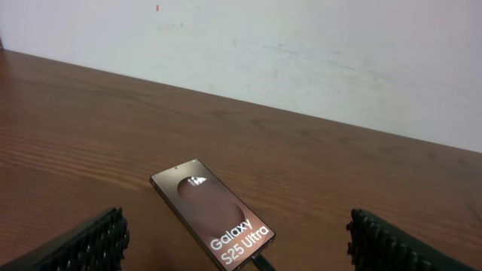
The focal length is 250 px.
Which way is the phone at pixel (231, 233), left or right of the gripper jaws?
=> left
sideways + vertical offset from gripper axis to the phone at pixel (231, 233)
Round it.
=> 1 centimetre left / 15 centimetres down
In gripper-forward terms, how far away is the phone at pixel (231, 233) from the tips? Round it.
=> 13 centimetres
